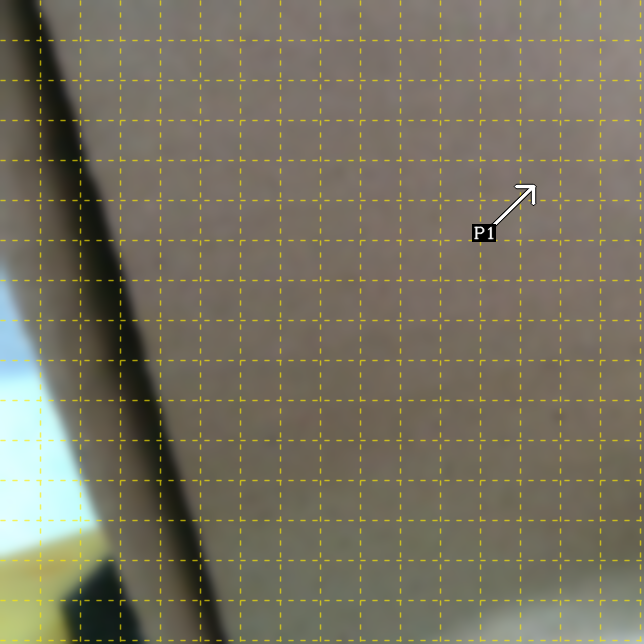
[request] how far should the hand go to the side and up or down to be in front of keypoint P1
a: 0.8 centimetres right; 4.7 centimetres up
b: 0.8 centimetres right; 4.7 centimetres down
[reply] a
